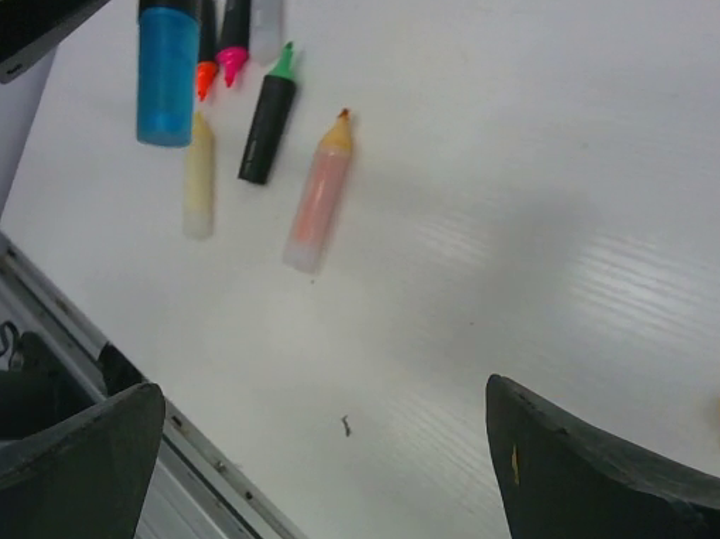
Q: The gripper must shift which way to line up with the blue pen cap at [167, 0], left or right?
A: left
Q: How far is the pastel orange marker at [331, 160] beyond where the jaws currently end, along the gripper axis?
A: approx. 21.1 cm
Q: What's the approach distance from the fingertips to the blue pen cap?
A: approx. 7.6 cm
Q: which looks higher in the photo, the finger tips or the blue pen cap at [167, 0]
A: the blue pen cap at [167, 0]
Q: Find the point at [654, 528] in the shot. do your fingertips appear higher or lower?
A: higher
